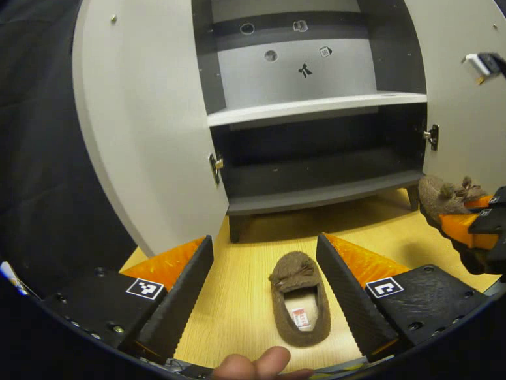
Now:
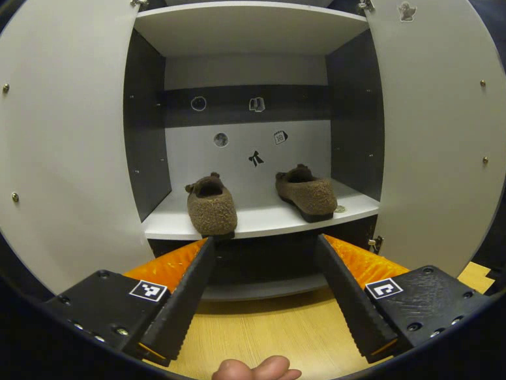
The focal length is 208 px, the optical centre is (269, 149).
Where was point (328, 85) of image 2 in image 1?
[361, 12]
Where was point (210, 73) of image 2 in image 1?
[255, 5]
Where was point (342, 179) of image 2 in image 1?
[385, 86]
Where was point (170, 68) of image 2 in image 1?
[217, 5]
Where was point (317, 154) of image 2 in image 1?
[361, 64]
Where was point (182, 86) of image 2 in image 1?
[230, 17]
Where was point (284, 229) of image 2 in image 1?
[342, 105]
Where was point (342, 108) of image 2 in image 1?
[374, 25]
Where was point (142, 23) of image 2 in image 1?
out of view
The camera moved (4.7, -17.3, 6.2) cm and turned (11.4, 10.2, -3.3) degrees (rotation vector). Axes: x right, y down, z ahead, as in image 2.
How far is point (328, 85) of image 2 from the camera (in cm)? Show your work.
Match in image 1: (361, 12)
Lens distortion: too large to triangulate
Estimated depth ~ 58.6 cm
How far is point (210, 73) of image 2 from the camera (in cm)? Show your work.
Match in image 1: (255, 5)
Lens distortion: too large to triangulate
Estimated depth ~ 53.4 cm
